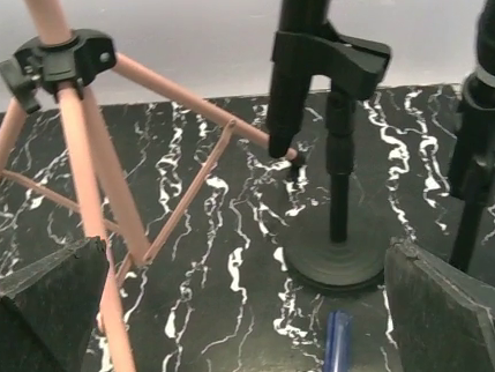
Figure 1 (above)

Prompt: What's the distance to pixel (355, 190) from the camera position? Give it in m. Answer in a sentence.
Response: In camera coordinates, pixel (355, 190) has a depth of 0.561 m.

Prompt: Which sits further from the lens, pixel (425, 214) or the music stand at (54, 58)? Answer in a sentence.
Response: From the camera's viewpoint, the farther of the music stand at (54, 58) and pixel (425, 214) is pixel (425, 214).

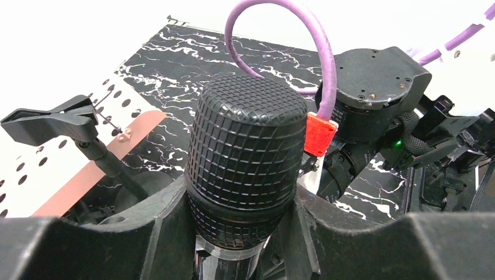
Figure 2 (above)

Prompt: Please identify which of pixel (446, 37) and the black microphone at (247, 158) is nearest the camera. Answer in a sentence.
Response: Of the two, pixel (446, 37) and the black microphone at (247, 158), the one nearest the camera is the black microphone at (247, 158).

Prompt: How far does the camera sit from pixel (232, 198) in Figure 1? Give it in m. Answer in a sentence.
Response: The camera's distance to pixel (232, 198) in Figure 1 comes out to 0.571 m.

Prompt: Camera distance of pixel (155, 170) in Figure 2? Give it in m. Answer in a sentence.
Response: Pixel (155, 170) in Figure 2 sits 0.468 m from the camera.

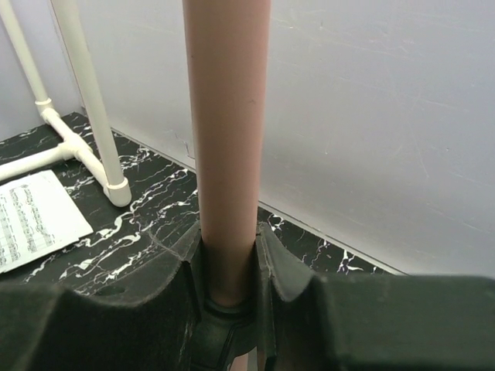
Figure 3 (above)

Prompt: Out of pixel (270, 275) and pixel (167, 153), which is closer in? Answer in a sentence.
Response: Of the two, pixel (270, 275) and pixel (167, 153), the one nearest the camera is pixel (270, 275).

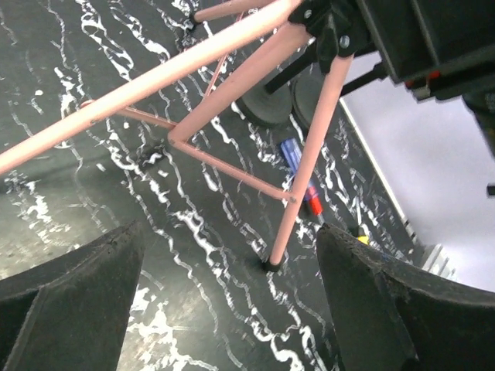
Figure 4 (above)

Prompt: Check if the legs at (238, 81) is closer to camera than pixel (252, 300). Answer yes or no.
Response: yes

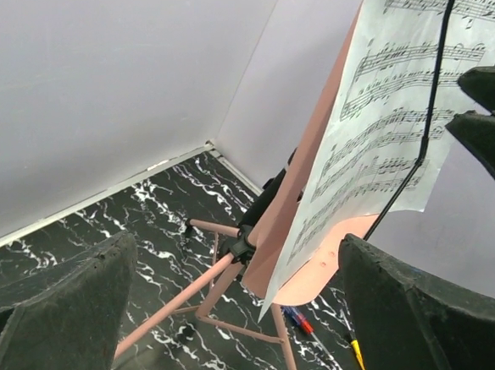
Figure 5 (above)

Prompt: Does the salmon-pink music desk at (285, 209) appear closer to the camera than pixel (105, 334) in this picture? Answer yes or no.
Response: no

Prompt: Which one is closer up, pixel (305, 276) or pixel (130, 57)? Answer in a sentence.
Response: When pixel (305, 276) and pixel (130, 57) are compared by distance to the camera, the closer is pixel (305, 276).

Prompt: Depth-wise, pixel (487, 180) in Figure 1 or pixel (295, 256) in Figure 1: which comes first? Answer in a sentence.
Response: In the comparison between pixel (487, 180) in Figure 1 and pixel (295, 256) in Figure 1, the closer to the camera is pixel (487, 180) in Figure 1.

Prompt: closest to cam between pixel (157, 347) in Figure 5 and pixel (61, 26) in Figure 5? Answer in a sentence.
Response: Between pixel (157, 347) in Figure 5 and pixel (61, 26) in Figure 5, the one closer to the camera is pixel (61, 26) in Figure 5.

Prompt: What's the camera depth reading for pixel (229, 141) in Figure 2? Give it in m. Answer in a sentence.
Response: By my estimate, pixel (229, 141) in Figure 2 is 0.077 m from the camera.

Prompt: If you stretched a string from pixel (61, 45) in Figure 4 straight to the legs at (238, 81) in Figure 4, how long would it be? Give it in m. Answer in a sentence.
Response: The distance separating pixel (61, 45) in Figure 4 and the legs at (238, 81) in Figure 4 is roughly 0.223 m.

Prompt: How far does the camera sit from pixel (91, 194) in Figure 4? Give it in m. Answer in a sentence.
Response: Pixel (91, 194) in Figure 4 appears at a camera distance of 0.333 m.

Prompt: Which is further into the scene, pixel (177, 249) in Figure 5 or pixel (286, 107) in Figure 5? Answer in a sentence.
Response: Of pixel (177, 249) in Figure 5 and pixel (286, 107) in Figure 5, the one farther from the camera is pixel (286, 107) in Figure 5.

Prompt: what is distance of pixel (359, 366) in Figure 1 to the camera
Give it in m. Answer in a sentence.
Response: Pixel (359, 366) in Figure 1 sits 0.409 m from the camera.

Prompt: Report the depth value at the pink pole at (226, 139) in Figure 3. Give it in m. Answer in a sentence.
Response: Looking through the camera, the pink pole at (226, 139) in Figure 3 is about 0.083 m away.

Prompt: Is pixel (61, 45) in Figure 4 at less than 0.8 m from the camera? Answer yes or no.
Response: yes

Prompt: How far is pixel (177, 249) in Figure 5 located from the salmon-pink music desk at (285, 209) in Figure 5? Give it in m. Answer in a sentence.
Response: Pixel (177, 249) in Figure 5 and the salmon-pink music desk at (285, 209) in Figure 5 sit about 0.588 m from each other.

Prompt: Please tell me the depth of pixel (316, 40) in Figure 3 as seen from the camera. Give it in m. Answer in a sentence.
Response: The camera's distance to pixel (316, 40) in Figure 3 comes out to 0.417 m.

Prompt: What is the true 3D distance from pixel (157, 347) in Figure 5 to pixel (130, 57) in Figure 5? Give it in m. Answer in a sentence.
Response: The segment joining pixel (157, 347) in Figure 5 and pixel (130, 57) in Figure 5 has a length of 0.476 m.

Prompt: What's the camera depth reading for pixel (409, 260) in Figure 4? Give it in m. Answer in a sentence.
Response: Seen from the camera, pixel (409, 260) in Figure 4 lies at a depth of 0.640 m.

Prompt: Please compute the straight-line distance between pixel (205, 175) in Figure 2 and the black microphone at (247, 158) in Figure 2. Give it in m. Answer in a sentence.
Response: As the crow flies, pixel (205, 175) in Figure 2 to the black microphone at (247, 158) in Figure 2 is 0.017 m.

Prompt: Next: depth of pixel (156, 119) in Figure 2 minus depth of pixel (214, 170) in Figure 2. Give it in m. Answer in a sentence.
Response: Relative to pixel (214, 170) in Figure 2, pixel (156, 119) in Figure 2 is further back by 0.294 m.

